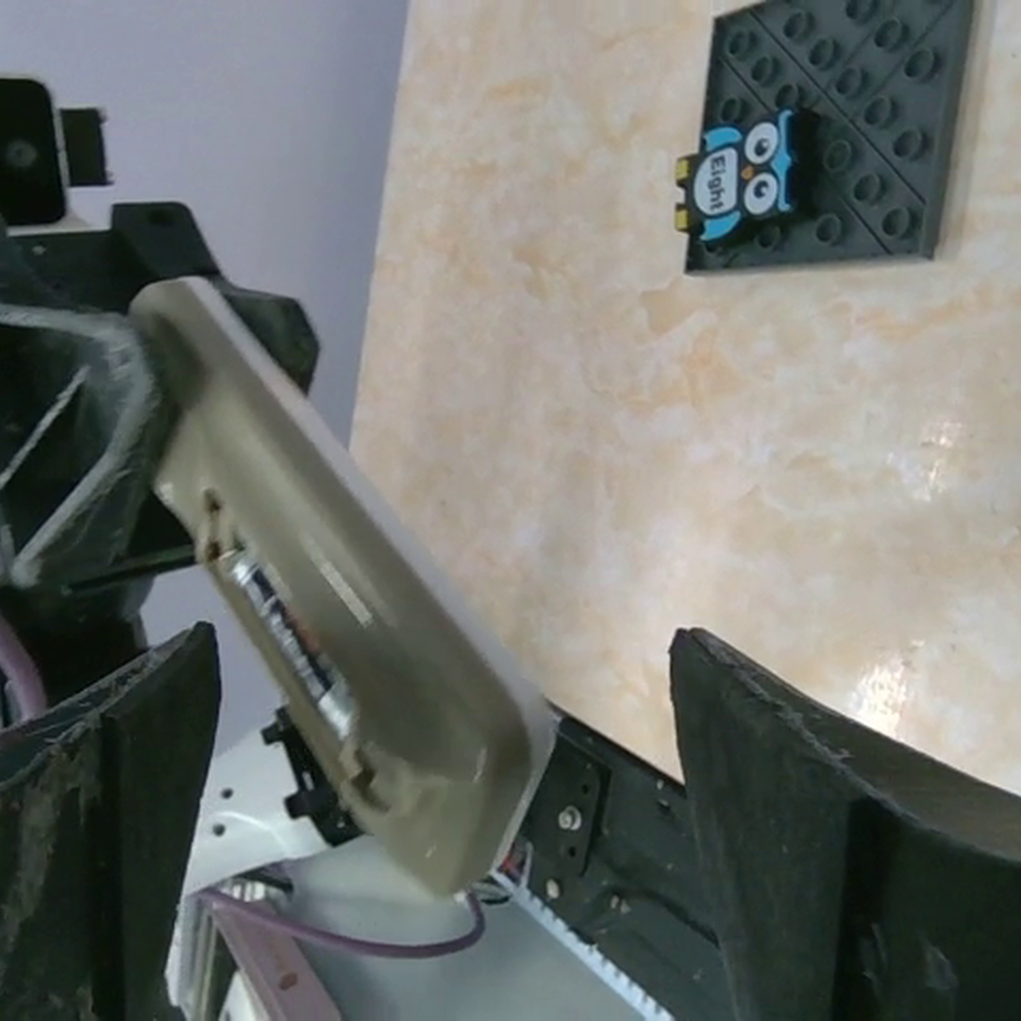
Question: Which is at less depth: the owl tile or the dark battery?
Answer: dark battery

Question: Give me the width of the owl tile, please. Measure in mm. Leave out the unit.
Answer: 61

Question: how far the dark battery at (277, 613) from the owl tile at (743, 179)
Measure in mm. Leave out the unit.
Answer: 355

